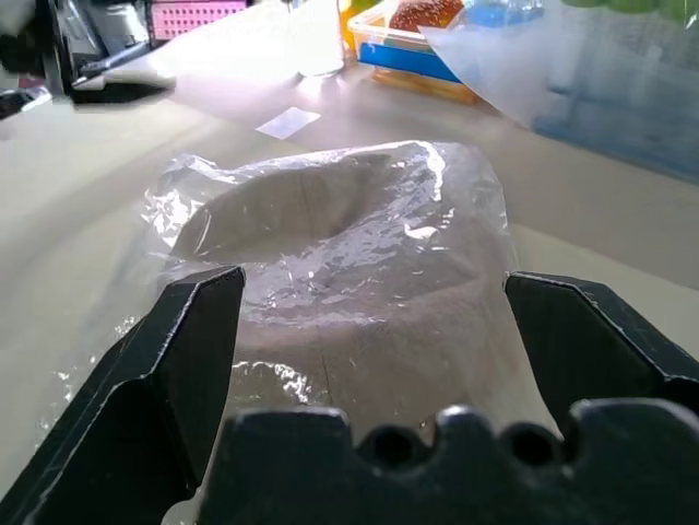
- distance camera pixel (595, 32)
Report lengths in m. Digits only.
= 0.255
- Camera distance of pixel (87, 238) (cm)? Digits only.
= 34.0
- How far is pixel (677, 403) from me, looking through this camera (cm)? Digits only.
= 5.8
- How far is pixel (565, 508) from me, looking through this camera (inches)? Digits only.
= 1.8
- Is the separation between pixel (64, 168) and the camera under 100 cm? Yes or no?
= yes
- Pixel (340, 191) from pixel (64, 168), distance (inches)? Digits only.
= 13.5
